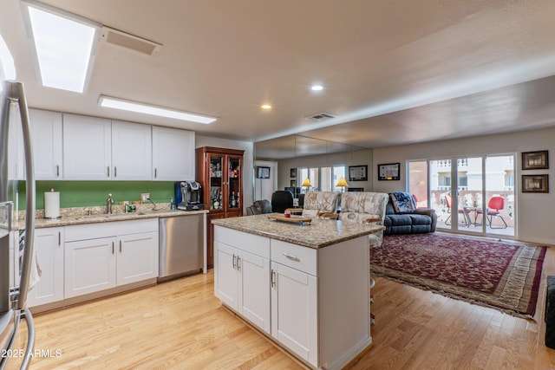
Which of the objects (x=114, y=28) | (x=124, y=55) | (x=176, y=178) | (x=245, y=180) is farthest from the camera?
(x=245, y=180)

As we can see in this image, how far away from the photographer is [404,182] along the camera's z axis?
288 inches

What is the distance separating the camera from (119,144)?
3.50 m

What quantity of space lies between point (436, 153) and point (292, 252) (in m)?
6.46

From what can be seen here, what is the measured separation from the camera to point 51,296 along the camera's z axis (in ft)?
8.74

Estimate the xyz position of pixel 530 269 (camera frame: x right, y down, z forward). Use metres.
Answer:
(3.65, 1.23, 3.59)

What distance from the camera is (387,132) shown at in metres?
5.14

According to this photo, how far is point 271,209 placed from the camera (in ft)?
18.5

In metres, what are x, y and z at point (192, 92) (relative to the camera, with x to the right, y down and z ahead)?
(-0.90, -0.99, 2.65)

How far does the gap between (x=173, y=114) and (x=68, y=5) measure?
1.99 meters

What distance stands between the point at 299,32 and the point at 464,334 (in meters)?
2.78

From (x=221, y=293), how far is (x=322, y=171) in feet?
18.9

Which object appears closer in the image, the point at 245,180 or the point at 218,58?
the point at 218,58

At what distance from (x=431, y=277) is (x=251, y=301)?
257 cm

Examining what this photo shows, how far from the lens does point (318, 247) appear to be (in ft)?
5.36

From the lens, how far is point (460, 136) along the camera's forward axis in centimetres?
588

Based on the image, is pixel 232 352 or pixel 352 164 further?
pixel 352 164

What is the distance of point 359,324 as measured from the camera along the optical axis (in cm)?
197

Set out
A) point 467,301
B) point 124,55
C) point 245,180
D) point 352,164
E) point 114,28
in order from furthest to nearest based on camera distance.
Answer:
point 352,164, point 245,180, point 467,301, point 124,55, point 114,28

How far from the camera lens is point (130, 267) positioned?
3.17 metres

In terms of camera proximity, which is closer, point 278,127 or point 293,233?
point 293,233

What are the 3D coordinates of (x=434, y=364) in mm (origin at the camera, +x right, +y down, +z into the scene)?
(1146, 1314, 1819)

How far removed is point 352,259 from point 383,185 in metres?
6.51
